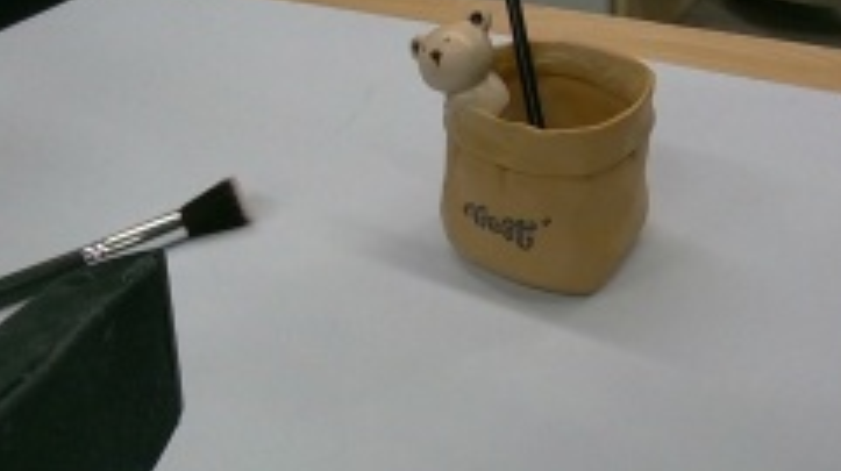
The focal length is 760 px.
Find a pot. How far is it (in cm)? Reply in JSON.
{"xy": [549, 169], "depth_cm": 26.2}
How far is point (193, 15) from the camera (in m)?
0.587
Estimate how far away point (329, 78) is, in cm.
47.4
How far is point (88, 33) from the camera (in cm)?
58.4
